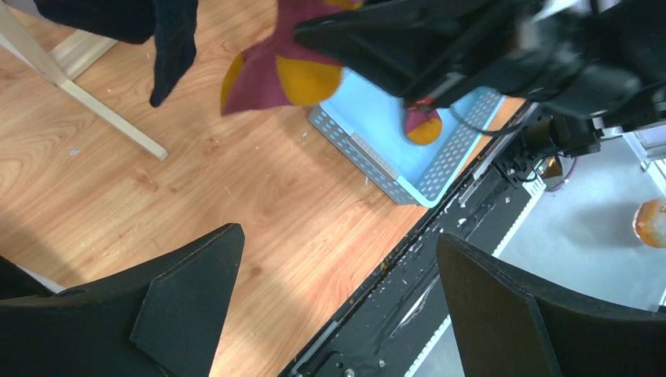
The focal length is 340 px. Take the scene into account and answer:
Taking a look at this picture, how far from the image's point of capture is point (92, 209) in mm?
377

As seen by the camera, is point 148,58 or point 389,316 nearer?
point 148,58

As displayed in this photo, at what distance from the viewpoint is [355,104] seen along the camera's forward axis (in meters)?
0.517

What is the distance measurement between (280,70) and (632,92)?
224mm

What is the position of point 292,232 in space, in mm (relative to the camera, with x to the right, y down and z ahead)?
(-62, 55, 456)

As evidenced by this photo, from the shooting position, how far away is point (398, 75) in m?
0.215

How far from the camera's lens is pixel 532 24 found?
0.504 feet

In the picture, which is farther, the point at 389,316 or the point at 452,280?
the point at 389,316

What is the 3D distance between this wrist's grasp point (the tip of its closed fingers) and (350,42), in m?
0.120

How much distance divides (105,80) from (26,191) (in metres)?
0.150

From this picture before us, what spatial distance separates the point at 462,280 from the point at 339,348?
0.385 meters

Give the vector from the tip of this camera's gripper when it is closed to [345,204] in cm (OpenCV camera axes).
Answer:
(1.1, -0.1, 34.1)

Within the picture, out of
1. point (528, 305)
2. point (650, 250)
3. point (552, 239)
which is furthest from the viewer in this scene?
point (650, 250)

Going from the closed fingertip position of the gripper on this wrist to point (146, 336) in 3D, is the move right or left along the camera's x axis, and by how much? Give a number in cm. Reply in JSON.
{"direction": "left", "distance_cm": 4.4}

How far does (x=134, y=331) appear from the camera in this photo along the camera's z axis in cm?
7.3

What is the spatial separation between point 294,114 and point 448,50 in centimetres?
32.7

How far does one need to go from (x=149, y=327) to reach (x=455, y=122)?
1.880 ft

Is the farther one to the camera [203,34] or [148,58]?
[203,34]

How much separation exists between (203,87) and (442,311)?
47.0 cm

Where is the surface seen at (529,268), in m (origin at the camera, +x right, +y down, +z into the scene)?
(0.339, 0.135, 0.597)

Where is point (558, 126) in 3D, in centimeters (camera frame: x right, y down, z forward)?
(36.5, -10.9, 56.0)

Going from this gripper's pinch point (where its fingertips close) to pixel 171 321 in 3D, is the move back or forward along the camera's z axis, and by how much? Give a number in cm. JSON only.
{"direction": "back", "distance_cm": 6.0}

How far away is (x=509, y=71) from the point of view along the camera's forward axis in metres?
0.183

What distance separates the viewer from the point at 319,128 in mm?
484

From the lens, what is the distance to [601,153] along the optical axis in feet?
2.374

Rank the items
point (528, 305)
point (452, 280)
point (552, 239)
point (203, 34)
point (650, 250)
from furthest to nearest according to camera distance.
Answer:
point (650, 250)
point (552, 239)
point (203, 34)
point (452, 280)
point (528, 305)

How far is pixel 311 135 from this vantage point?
1.597 ft
